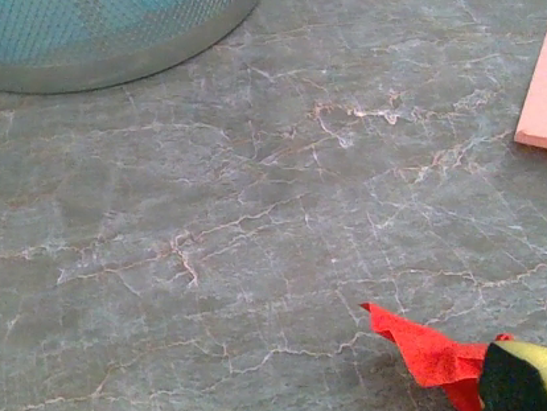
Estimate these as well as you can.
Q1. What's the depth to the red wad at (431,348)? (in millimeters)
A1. 142mm

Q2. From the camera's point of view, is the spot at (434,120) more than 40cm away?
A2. no

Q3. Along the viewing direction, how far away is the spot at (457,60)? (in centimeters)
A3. 25.3cm

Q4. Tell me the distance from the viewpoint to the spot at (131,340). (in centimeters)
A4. 16.9cm

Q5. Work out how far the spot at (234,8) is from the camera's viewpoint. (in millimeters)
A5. 257mm

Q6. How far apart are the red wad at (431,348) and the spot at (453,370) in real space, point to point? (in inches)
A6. 0.4in

